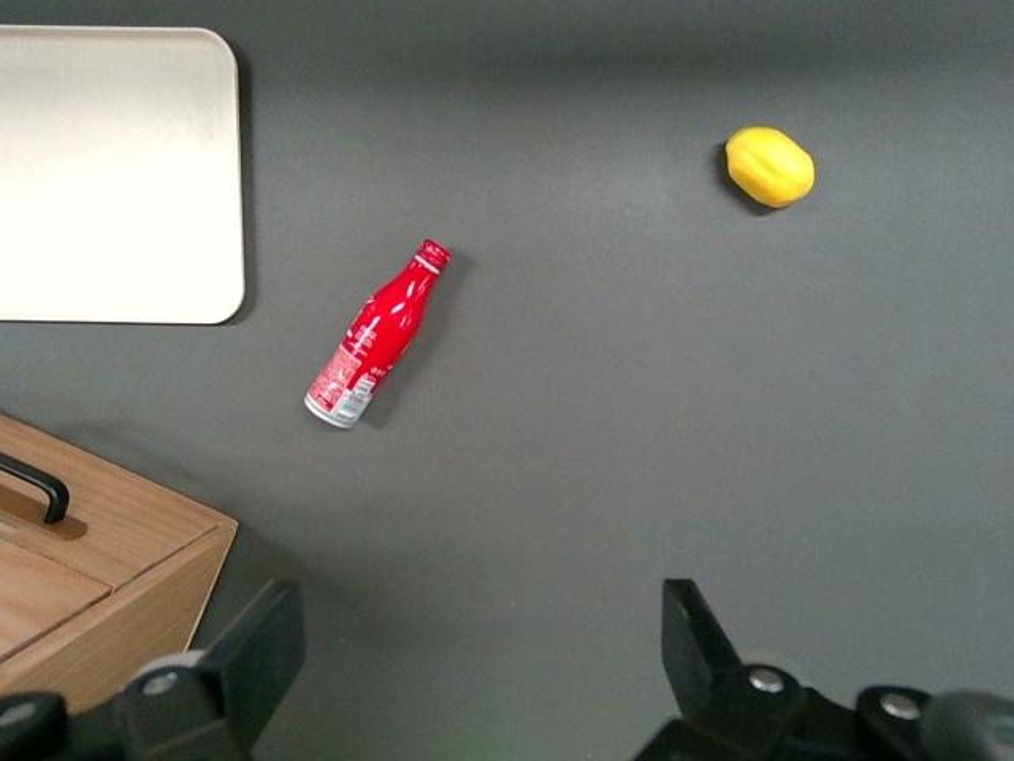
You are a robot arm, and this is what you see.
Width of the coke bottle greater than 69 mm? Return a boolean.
False

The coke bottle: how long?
188 mm

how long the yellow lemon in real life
80 mm

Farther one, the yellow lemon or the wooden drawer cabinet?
The yellow lemon

